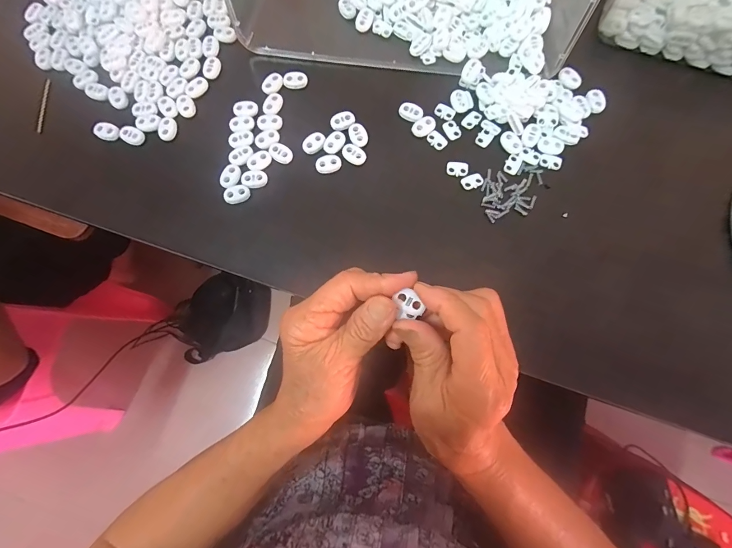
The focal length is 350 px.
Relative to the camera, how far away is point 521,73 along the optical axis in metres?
0.325

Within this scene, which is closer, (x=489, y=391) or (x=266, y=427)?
(x=489, y=391)

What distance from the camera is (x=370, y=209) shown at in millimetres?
316

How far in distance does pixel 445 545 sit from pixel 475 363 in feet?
0.522

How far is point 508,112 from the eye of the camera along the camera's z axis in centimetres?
31.5

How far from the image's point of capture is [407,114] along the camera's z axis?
0.322 m

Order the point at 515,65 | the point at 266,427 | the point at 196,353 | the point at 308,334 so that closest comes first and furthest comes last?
the point at 308,334 < the point at 266,427 < the point at 515,65 < the point at 196,353

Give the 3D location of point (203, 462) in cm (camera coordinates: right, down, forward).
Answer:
(-12.2, 14.1, 26.4)

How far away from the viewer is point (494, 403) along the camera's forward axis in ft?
0.612

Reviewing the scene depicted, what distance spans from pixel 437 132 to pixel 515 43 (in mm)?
113

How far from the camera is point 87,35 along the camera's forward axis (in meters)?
0.340

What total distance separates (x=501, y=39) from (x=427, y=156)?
13.3cm

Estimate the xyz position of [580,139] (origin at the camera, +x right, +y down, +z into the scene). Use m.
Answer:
(0.191, -0.121, 0.314)

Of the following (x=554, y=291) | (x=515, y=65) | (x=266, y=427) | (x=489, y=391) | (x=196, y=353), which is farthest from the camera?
(x=196, y=353)

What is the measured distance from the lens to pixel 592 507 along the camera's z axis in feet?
1.731

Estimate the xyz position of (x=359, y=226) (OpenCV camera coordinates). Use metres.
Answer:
(-0.006, -0.043, 0.315)

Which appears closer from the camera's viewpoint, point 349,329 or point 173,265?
point 349,329

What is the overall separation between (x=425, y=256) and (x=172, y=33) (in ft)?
1.073

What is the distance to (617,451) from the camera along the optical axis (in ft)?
1.742

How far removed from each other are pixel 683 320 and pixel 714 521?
0.494m

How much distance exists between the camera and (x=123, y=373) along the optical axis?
973mm

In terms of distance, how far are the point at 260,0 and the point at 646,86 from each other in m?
0.375
